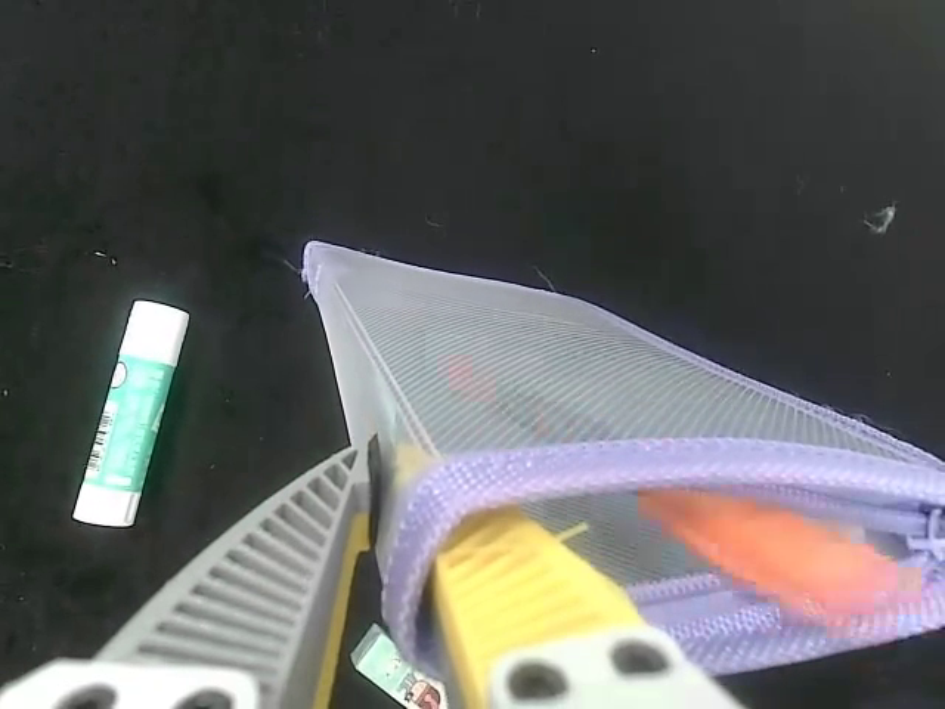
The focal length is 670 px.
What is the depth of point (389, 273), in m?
0.257
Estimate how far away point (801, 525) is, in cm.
12.9
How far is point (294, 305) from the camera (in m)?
0.278
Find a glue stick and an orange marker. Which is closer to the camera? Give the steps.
Glue stick: at (135, 414), depth ≈ 24.8 cm
Orange marker: at (768, 542), depth ≈ 13.0 cm
Compare the depths: 13.0 < 24.8
Closer to the camera: orange marker
